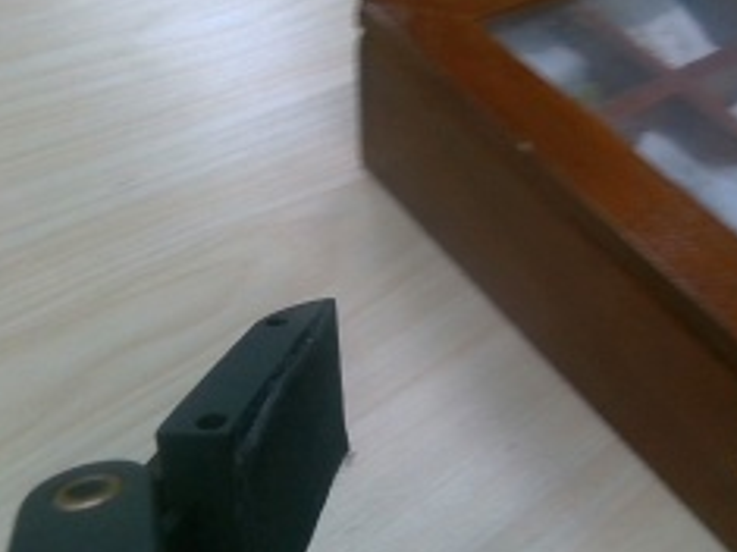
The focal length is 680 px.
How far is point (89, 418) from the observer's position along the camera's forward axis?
0.181 metres

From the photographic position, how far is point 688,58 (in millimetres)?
199

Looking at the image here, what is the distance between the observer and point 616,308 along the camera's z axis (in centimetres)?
15.6

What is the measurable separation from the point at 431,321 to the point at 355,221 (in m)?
0.044

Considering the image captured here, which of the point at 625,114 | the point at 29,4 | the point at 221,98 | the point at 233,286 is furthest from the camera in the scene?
the point at 29,4

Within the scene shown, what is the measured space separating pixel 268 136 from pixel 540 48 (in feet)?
0.318

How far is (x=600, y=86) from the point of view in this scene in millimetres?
189

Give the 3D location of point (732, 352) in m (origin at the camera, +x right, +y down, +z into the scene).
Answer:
(0.075, 0.016, 0.131)

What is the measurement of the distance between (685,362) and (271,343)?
3.92 inches

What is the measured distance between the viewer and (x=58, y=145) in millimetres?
239

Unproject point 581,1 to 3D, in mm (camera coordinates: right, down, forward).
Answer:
(69, -89, 214)

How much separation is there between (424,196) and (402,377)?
2.23 inches

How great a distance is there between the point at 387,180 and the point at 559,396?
8.9 cm

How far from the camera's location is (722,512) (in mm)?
150

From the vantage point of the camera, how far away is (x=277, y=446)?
77 millimetres

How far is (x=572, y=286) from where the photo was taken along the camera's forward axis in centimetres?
16.7

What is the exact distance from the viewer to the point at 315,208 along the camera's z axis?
8.81 inches

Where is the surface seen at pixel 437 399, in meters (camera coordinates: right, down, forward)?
(0.019, 0.033, 0.182)

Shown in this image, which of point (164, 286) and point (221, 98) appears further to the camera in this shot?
point (221, 98)

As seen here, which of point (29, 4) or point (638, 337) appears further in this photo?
point (29, 4)

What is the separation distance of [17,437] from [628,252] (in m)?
0.152

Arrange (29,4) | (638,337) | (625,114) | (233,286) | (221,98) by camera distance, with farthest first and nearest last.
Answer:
(29,4) > (221,98) > (233,286) > (625,114) > (638,337)
